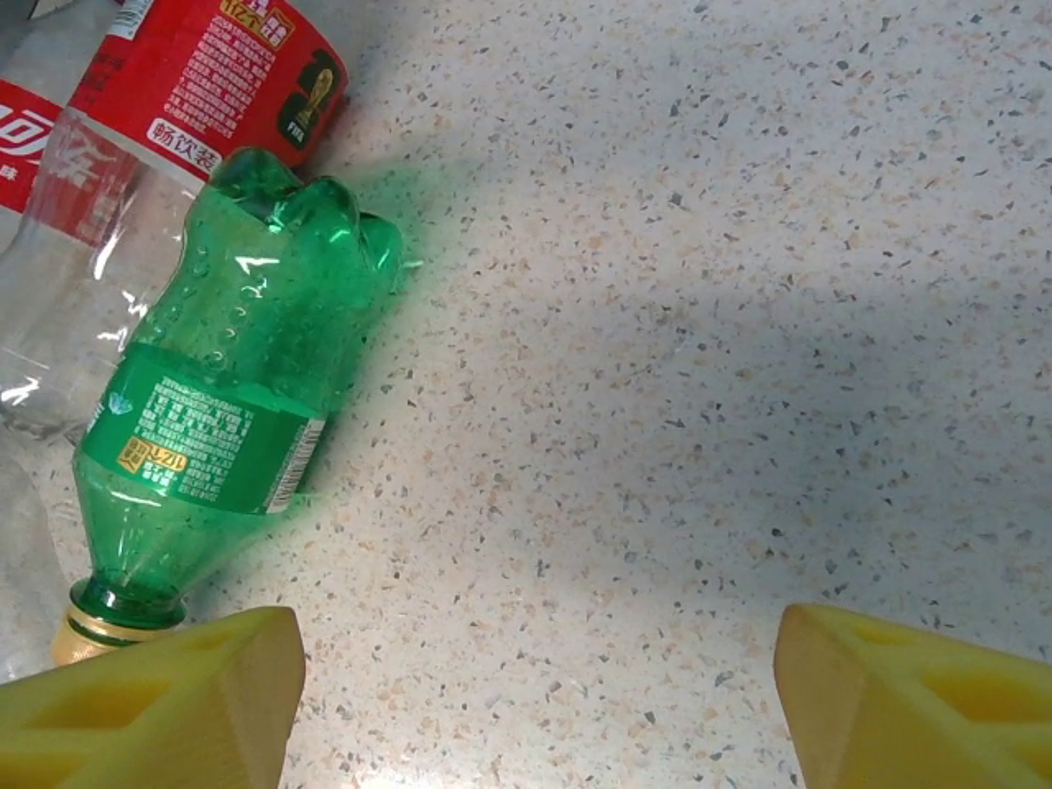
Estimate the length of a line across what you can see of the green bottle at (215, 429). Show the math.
Physical size ≈ 5.9 cm
Endpoints: (112, 375), (303, 476)
Size in pixels = √((303 − 112)² + (476 − 375)²) = 216 px
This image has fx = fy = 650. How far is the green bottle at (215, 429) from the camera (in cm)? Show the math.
Distance from the camera = focal length × physical size ÷ size in pixels = 650 × 5.9 ÷ 216 = 17.8 cm
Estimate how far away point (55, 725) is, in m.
0.065
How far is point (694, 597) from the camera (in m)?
0.165
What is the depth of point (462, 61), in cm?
23.8
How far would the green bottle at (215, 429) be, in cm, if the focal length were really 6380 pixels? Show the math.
Distance from the camera = focal length × physical size ÷ size in pixels = 6380 × 5.9 ÷ 216 = 174.3 cm
